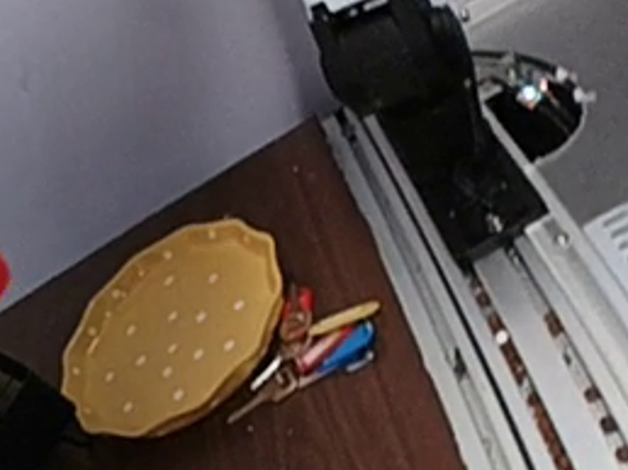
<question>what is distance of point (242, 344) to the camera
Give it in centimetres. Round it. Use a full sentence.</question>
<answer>Point (242, 344) lies at roughly 55 cm from the camera.</answer>
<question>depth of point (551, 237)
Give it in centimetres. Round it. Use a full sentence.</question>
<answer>Seen from the camera, point (551, 237) lies at a depth of 50 cm.</answer>
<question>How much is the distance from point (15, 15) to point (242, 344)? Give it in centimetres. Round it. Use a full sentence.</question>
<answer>The 3D distance between point (15, 15) and point (242, 344) comes to 35 cm.</answer>
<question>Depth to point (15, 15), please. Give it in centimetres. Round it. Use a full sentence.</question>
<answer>Point (15, 15) is at a depth of 66 cm.</answer>
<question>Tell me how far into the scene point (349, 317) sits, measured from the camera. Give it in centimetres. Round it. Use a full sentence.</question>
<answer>From the look of it, point (349, 317) is 53 cm from the camera.</answer>
